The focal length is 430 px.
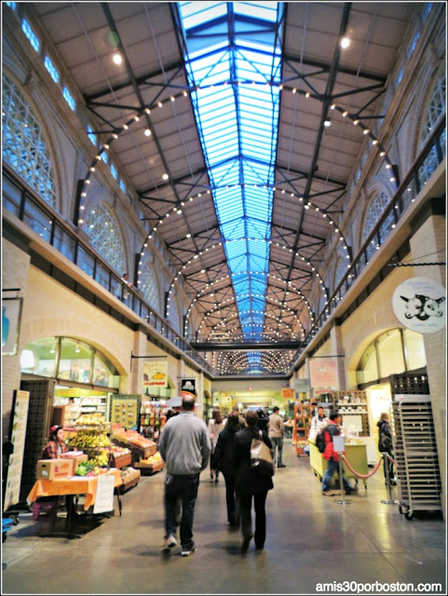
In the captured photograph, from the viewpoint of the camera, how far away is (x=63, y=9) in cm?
1125

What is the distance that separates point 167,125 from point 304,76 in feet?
19.3

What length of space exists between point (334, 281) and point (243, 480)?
63.8 feet

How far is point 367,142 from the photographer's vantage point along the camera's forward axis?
16.2m

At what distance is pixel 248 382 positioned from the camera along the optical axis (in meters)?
47.8

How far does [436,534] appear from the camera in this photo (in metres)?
5.84

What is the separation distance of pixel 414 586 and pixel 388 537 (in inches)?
66.8

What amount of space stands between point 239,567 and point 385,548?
1.86 meters

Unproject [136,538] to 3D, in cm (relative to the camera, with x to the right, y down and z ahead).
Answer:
(-118, 324, 573)

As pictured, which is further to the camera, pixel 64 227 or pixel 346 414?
pixel 346 414

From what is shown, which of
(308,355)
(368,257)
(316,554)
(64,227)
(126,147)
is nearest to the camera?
(316,554)

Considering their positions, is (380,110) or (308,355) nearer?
(380,110)

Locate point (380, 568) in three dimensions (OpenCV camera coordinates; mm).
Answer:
(1625, 2811, 4418)

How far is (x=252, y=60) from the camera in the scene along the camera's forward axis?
15047mm

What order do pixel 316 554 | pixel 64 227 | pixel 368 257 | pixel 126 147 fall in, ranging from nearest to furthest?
1. pixel 316 554
2. pixel 64 227
3. pixel 368 257
4. pixel 126 147

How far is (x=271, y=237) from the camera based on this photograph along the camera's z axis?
27.9m

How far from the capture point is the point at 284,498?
8344 mm

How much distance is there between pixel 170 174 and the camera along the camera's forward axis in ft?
65.3

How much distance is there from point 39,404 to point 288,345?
26101 mm

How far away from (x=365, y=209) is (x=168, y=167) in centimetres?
884

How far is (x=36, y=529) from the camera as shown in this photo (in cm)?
631

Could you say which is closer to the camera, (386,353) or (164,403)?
(386,353)

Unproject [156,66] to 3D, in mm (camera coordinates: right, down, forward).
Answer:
(-2226, -7682, 14117)
